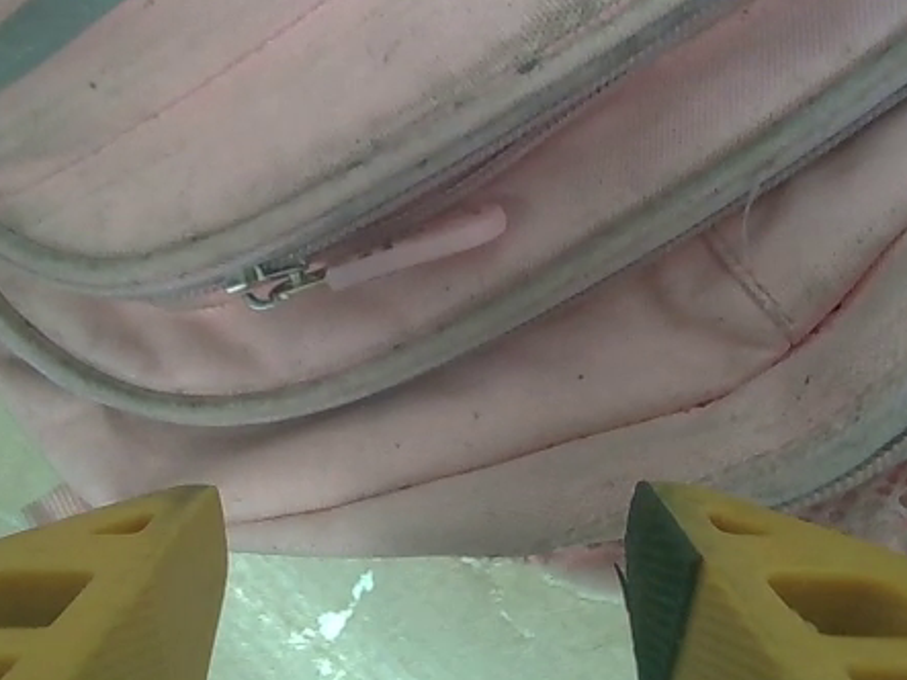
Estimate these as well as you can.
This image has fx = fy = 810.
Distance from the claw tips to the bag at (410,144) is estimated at 5 centimeters.
